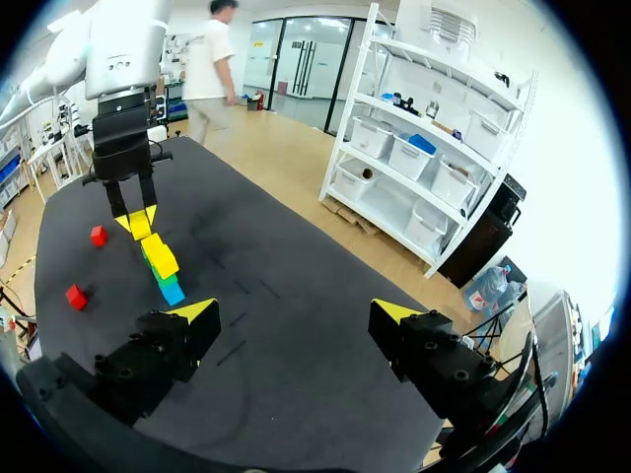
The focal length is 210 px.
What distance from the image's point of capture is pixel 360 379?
0.243 m

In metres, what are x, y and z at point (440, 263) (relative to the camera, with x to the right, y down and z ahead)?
(0.993, 0.245, 1.256)

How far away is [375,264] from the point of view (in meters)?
1.375

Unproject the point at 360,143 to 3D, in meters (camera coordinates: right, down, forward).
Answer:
(0.406, -0.607, 1.338)

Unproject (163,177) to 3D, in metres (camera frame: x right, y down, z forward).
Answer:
(-0.405, -0.151, 0.495)

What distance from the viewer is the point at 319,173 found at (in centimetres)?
210.1

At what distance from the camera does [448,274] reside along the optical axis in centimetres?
134.5

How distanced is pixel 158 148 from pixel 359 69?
4.160 feet

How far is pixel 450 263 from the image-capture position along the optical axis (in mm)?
1306

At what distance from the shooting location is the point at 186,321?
0.220 ft

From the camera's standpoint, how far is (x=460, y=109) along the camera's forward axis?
1026mm

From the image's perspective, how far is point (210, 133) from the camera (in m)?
2.385

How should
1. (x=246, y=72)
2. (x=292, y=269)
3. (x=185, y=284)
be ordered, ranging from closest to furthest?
(x=185, y=284), (x=292, y=269), (x=246, y=72)

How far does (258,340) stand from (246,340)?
17 millimetres

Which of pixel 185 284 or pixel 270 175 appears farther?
pixel 270 175

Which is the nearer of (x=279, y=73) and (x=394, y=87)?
(x=394, y=87)

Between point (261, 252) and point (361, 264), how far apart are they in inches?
7.85

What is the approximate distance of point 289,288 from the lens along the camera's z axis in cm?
34.3

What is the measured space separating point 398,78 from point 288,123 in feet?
7.286

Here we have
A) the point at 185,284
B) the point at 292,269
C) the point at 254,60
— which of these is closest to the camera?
the point at 185,284

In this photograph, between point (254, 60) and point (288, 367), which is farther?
point (254, 60)

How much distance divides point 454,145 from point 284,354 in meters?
1.309

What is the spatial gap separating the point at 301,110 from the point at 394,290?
11.910 feet
